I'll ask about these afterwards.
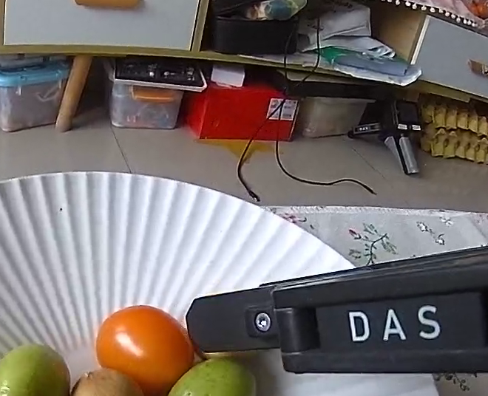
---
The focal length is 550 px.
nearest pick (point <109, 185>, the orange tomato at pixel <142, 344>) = orange tomato at pixel <142, 344>
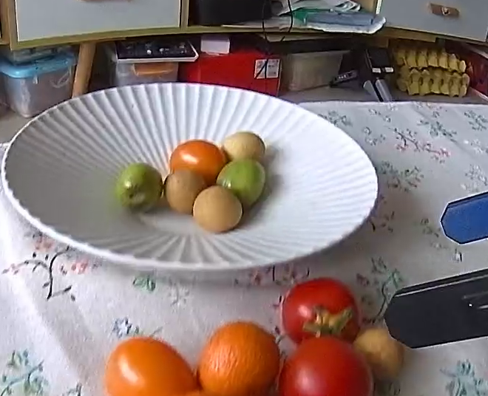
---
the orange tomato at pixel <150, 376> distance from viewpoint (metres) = 0.195
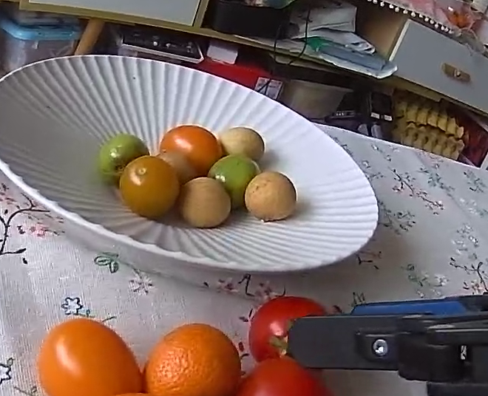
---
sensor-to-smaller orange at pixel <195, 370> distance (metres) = 0.171
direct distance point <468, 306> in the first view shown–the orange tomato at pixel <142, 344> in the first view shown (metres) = 0.117
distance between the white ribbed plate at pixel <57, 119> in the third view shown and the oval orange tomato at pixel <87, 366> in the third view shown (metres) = 0.164
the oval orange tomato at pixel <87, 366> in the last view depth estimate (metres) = 0.163
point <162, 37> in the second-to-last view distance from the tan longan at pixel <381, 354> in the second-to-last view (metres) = 1.132
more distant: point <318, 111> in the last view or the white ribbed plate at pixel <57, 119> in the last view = point <318, 111> in the last view
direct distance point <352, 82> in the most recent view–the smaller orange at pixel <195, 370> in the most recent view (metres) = 1.378
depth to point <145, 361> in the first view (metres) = 0.170
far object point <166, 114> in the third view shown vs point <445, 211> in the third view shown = point <445, 211> in the third view shown
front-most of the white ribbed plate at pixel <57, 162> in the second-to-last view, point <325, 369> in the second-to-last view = point <325, 369> in the second-to-last view
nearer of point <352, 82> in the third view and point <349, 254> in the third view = point <349, 254> in the third view
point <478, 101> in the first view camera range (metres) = 1.495
